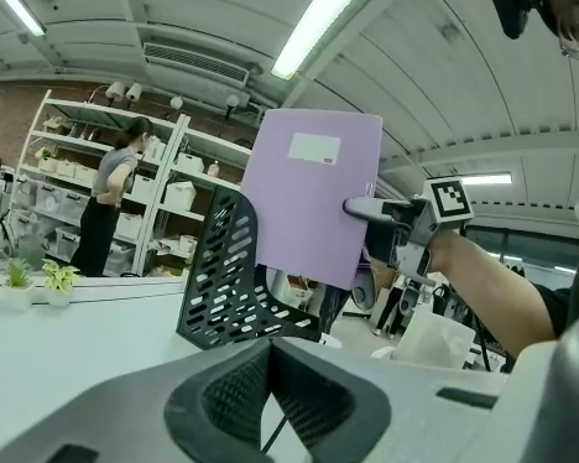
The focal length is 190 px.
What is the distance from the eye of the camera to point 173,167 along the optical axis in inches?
66.12

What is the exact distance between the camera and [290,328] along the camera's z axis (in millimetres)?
274

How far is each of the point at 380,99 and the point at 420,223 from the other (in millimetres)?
2415

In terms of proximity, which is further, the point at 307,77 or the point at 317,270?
the point at 307,77

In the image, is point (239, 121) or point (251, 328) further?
point (239, 121)

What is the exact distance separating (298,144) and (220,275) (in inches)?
11.25

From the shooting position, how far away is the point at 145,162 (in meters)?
1.622

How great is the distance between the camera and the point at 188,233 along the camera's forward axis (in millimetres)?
2312

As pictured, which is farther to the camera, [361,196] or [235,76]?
[235,76]

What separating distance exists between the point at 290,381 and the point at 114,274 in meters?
2.268

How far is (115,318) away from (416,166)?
11.413 ft

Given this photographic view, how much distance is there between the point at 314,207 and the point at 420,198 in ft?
0.546

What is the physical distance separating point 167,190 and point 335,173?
1906mm

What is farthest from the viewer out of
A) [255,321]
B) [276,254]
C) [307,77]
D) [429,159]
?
[429,159]

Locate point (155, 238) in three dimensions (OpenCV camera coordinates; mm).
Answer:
(-1625, 61, 1933)

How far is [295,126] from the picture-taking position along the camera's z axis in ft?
1.173

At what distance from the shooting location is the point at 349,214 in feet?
1.013

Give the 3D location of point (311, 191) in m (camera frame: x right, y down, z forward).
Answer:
(0.039, -0.072, 0.333)

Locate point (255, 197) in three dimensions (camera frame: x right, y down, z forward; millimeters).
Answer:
(-64, -66, 351)

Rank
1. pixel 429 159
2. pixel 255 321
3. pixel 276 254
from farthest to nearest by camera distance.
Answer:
pixel 429 159 > pixel 276 254 > pixel 255 321

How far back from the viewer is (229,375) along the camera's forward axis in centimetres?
6.7

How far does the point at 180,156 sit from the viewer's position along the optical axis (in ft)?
5.602

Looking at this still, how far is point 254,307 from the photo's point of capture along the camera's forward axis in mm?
292
